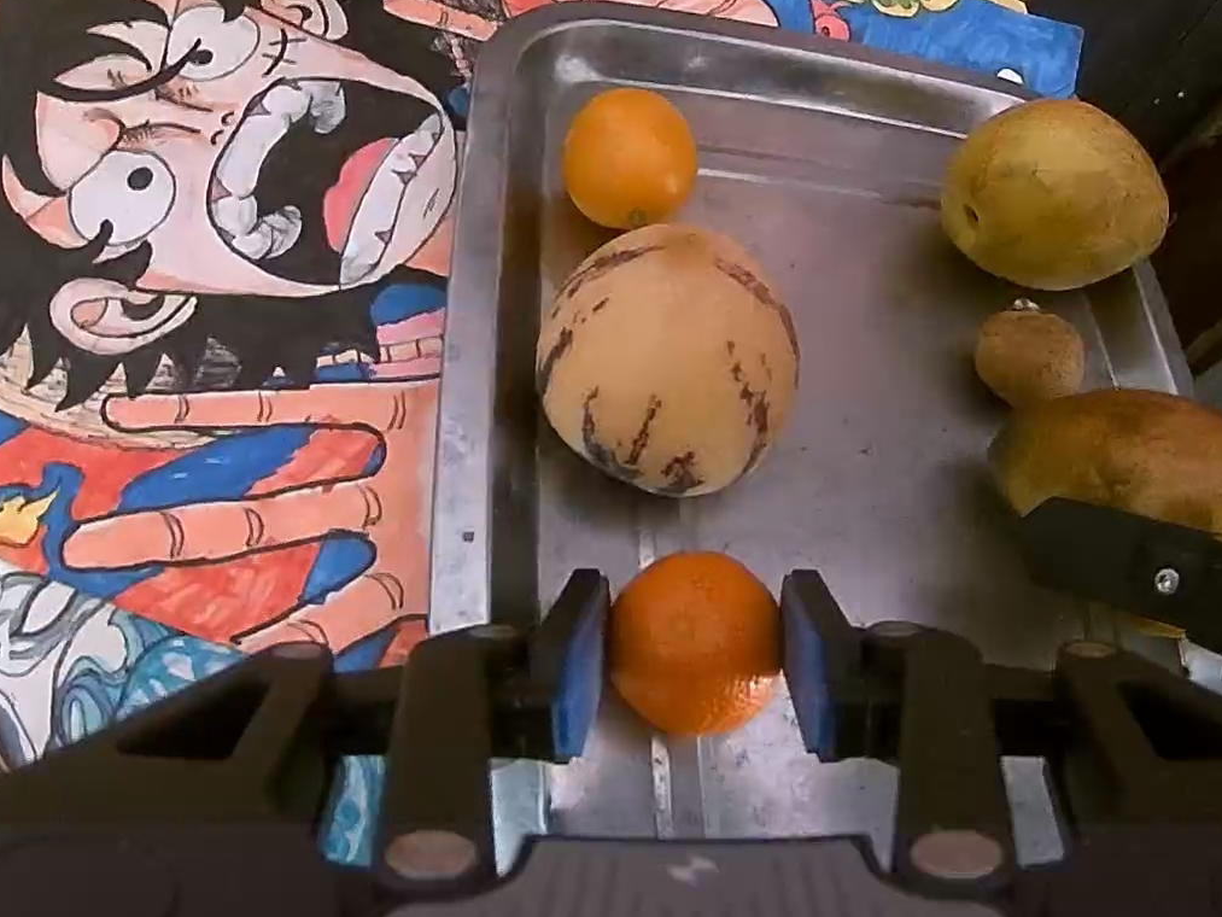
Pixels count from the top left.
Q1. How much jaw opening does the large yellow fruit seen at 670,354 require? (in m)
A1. Around 0.048m, I'd say.

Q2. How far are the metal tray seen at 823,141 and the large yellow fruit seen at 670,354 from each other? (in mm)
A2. About 128mm.

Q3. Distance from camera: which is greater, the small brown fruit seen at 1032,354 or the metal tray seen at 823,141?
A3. The metal tray is farther.

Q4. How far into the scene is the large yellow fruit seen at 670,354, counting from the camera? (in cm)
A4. About 15.7cm from the camera.

